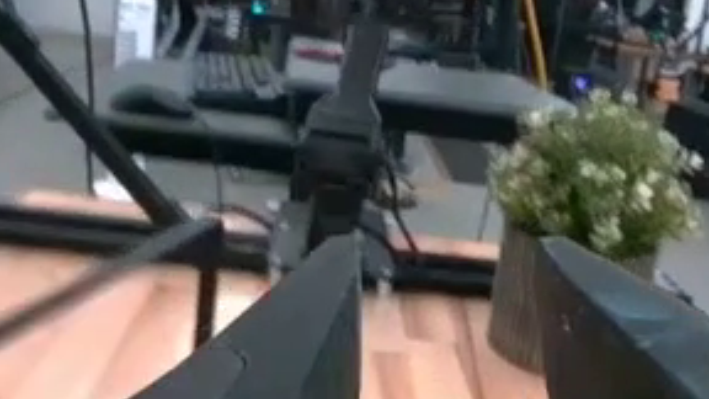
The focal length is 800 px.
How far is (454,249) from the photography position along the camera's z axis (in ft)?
2.874

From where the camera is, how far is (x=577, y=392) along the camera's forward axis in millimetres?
94

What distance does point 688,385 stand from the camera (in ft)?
0.224

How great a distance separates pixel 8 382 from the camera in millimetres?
557

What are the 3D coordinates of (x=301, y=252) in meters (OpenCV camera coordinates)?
(-0.050, 0.049, 0.779)

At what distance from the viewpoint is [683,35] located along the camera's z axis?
4.942m

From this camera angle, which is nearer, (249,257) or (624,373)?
(624,373)

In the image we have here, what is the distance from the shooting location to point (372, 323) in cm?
71.6

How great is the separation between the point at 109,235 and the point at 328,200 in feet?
0.716

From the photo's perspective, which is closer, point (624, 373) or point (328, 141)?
point (624, 373)

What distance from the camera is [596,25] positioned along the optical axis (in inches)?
194.49

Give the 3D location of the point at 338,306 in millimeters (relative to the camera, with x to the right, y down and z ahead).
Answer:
(-2, 11, 84)

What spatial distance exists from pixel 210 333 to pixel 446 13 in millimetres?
274

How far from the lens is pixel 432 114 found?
1140mm

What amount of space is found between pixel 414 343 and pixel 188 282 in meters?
0.220

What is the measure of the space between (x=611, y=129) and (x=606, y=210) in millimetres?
66

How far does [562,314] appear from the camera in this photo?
98 millimetres

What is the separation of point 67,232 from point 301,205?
22.8 cm

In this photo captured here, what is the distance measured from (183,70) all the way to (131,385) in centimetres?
90.2

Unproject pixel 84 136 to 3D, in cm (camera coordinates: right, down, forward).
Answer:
(-25.1, -6.0, 75.3)
